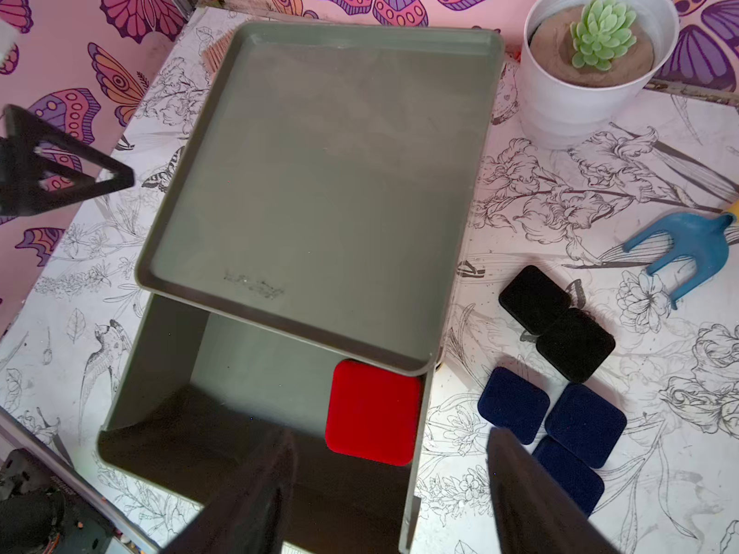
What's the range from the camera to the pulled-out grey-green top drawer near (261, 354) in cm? Approx. 25.1 cm
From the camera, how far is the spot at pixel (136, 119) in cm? Approx. 57.9 cm
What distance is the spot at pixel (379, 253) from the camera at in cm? Approx. 18.1 cm
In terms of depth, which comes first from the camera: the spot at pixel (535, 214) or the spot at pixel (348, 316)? The spot at pixel (348, 316)
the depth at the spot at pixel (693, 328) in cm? Approx. 29.7 cm
